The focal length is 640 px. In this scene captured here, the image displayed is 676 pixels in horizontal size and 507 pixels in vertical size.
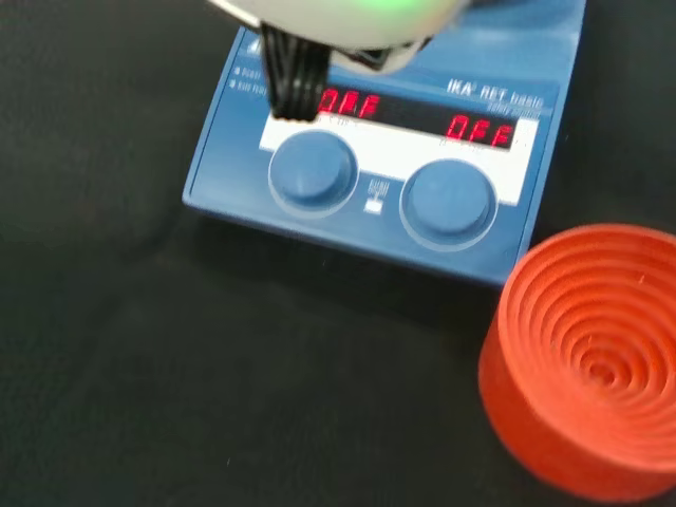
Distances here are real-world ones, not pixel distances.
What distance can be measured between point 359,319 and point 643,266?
0.379 ft

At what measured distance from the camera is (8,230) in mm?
313

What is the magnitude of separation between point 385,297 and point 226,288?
0.07 metres

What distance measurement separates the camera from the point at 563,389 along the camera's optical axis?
0.739ft

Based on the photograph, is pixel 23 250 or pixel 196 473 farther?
pixel 23 250

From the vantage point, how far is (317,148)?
0.29m

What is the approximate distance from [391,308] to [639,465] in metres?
0.12

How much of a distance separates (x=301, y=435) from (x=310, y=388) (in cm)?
2.0

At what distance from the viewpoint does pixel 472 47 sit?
0.31m

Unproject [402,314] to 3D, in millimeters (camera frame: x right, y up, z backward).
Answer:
(28, -27, -287)

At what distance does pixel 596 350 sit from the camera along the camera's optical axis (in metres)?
0.24

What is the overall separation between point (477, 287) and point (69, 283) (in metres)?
0.19

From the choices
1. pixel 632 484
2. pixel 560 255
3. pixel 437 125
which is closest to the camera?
pixel 632 484

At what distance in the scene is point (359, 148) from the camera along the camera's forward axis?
0.30 metres

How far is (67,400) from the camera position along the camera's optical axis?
0.884 ft

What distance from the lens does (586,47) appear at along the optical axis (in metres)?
0.37

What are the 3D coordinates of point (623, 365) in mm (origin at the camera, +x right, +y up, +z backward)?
(104, -41, -239)

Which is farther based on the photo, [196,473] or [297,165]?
[297,165]

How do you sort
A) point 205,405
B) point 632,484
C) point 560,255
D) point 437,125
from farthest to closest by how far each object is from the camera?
1. point 437,125
2. point 205,405
3. point 560,255
4. point 632,484

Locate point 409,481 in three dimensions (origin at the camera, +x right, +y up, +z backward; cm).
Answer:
(2.6, -8.8, -25.0)

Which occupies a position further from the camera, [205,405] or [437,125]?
[437,125]

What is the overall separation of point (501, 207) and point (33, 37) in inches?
11.55

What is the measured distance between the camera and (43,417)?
26.6cm
